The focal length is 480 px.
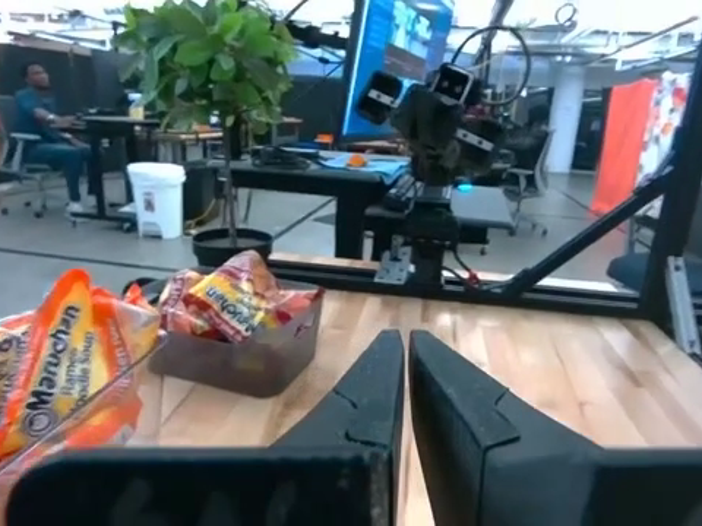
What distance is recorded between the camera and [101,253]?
366.2 cm

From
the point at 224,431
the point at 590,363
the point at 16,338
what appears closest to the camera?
the point at 16,338

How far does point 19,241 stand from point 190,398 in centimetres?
417.5

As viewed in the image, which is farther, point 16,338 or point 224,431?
point 224,431

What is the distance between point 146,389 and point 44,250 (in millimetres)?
3951

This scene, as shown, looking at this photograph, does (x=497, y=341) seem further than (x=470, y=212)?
No

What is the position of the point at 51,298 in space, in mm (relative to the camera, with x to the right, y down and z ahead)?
(-215, 26, 343)

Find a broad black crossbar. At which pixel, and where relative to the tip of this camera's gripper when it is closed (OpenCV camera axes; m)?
(183,490), offset (-0.025, -0.003, -0.073)

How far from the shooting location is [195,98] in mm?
585

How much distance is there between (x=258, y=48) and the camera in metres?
0.560

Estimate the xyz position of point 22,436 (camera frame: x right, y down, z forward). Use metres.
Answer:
(-0.219, 0.116, 0.318)

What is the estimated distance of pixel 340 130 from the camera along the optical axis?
3.488 feet

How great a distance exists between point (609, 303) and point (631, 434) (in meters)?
0.343

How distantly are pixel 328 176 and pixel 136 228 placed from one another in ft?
12.092

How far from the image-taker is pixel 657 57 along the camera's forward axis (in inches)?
162.06

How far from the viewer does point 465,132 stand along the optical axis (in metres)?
0.556

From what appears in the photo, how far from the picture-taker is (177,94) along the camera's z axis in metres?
0.583

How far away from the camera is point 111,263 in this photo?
3448 millimetres
